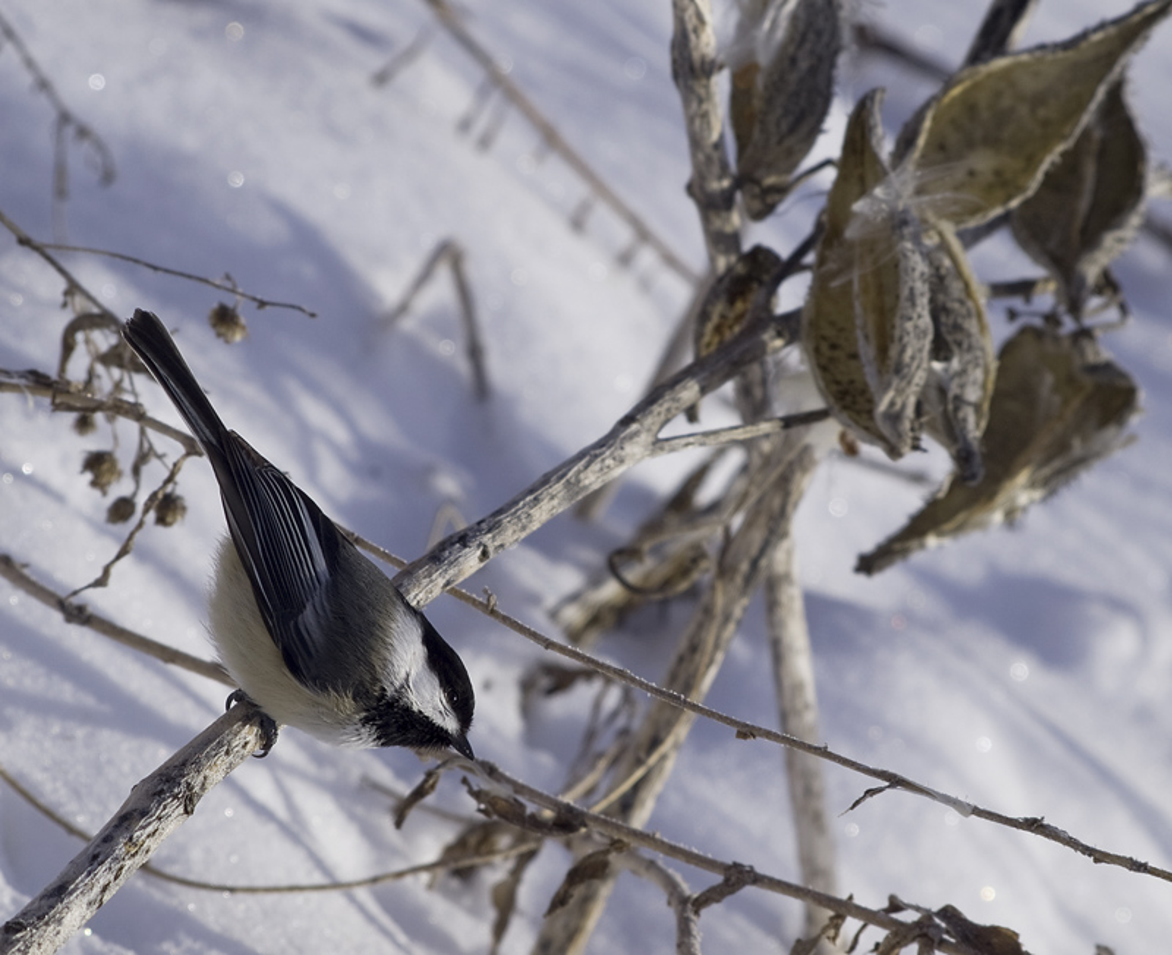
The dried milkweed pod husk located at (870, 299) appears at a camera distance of 14.0 inches.
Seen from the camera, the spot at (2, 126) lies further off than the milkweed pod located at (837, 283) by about 4.3 inches.
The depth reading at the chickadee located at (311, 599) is 14.9 inches.
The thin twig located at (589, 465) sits 12.9 inches from the camera.
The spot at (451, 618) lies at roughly 18.1 inches from the camera.
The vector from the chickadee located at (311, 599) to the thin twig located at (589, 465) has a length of 3.5 inches.
